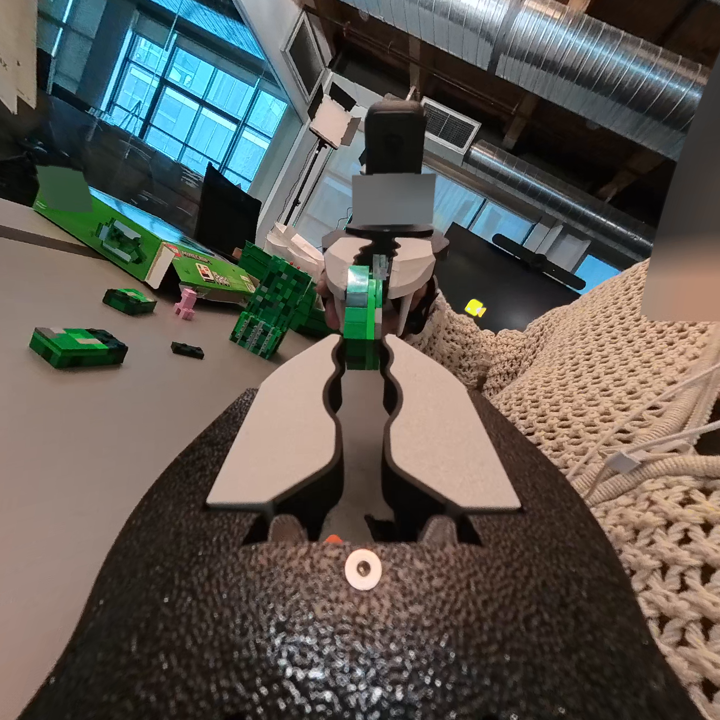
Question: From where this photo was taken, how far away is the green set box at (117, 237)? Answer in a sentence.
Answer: The range from the camera to the green set box at (117, 237) is 0.48 m.

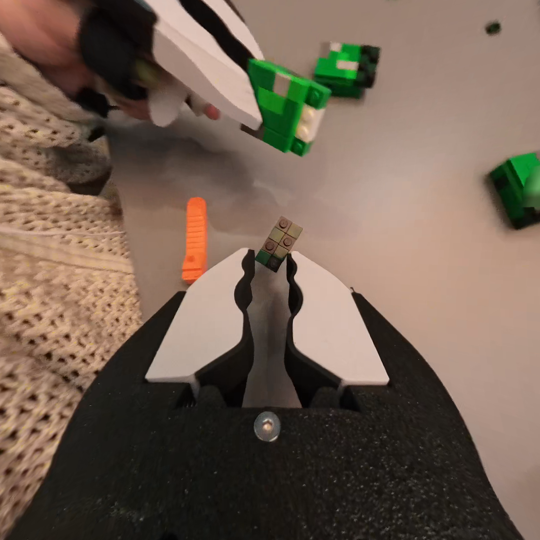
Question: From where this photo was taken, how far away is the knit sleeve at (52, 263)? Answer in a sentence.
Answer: The range from the camera to the knit sleeve at (52, 263) is 0.15 m.

